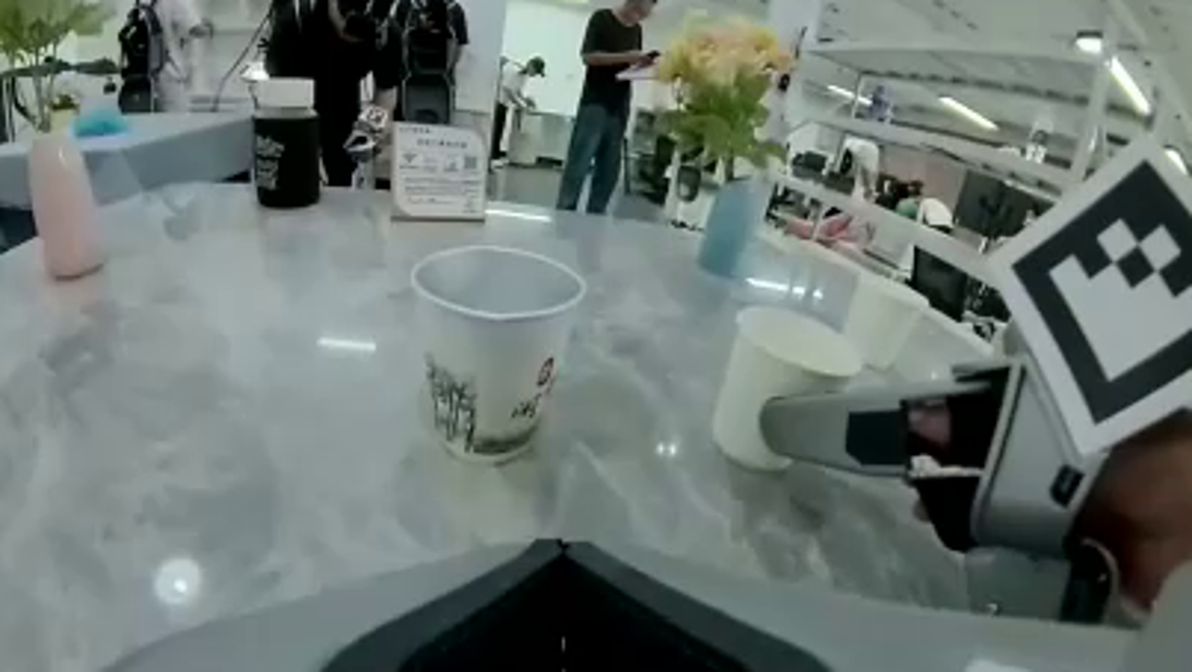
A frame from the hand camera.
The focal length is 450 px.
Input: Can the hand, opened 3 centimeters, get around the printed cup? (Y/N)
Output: N.
